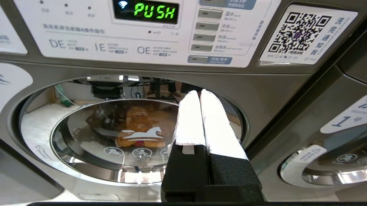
Point 103,68 nearer to the lens than the clothes seen at 137,126?
[a] No
[b] Yes
b
Quick check: how far is the clothes seen at 137,126 from point 283,130?
[a] 0.562 meters
[b] 0.376 meters
[c] 0.252 meters
[d] 0.839 meters
b
Which is farther away in this picture, point 120,114 or point 283,130?
[a] point 120,114
[b] point 283,130
b
Range to point 26,67?
[a] 0.259 meters
[b] 0.181 meters
a
how far away is point 274,135 from the camera in this shot
[a] 0.533 meters
[b] 0.163 meters
[c] 0.295 meters
[d] 0.963 meters
a
Depth reading at point 116,176?
[a] 1.495 meters
[b] 0.607 meters
[c] 0.953 meters
[d] 2.346 meters
b
At what distance from the camera does point 211,51 appear?
[a] 1.020 meters
[b] 0.259 meters
[c] 0.409 meters
[d] 0.646 meters
b
If I drew a straight line from point 211,51 to point 103,68, how long would it be?
[a] 0.432 meters
[b] 0.256 meters
[c] 0.152 meters
c
